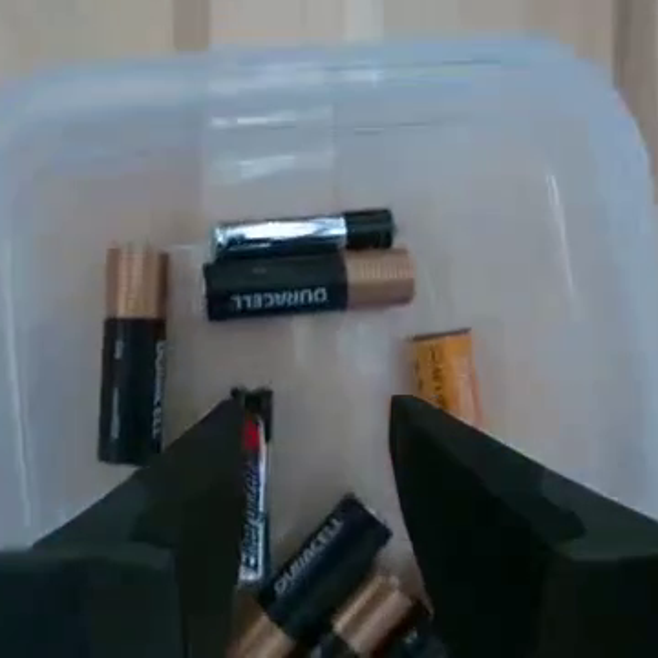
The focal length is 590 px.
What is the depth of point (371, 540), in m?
0.122
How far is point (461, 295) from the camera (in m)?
0.138
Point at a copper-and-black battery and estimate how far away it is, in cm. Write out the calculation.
Position in the image: (127, 441)
Endpoints: (129, 464), (139, 244)
Size in the image = √((139 − 129)² + (464 − 244)²) = 220 px
Actual size ≈ 4.4 cm
Distance from the camera = focal length × actual size / size in the image = 590 × 4.4 / 220 = 11.8 cm
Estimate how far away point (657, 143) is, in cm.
14.5
